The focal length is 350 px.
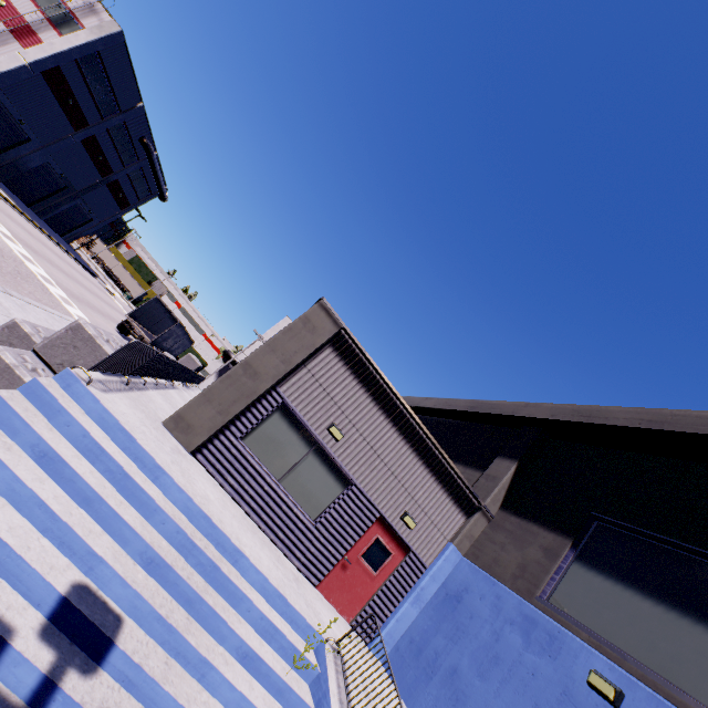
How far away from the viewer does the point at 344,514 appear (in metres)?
9.66

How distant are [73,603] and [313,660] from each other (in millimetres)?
4187

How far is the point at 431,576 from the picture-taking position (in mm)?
10156

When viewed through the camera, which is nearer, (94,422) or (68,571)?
(68,571)

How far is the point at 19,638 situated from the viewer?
3307mm

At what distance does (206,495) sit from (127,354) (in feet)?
10.1

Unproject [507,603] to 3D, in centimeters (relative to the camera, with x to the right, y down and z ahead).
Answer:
(371, 604, 858)

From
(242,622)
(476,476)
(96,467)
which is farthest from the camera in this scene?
(476,476)

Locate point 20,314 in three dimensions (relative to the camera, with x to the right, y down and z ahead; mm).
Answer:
(-9849, -1160, 10453)

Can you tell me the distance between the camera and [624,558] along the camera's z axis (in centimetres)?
788

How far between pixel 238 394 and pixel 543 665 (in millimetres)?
8665

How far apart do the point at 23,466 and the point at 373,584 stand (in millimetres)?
8790

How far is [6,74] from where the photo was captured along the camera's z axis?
84.1ft

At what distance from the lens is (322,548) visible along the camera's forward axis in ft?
30.8

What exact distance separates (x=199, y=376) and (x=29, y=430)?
62.9 feet

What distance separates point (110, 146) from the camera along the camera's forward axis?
124 feet

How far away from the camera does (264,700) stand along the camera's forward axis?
16.5ft

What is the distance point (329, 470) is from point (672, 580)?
761cm

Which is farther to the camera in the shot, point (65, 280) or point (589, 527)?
point (65, 280)

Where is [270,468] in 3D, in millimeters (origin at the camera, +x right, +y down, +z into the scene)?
(-2177, 2984, 9227)

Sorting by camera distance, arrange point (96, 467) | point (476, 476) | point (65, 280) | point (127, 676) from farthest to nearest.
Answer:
1. point (65, 280)
2. point (476, 476)
3. point (96, 467)
4. point (127, 676)

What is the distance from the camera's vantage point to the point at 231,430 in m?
8.87

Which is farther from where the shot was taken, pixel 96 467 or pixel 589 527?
pixel 589 527
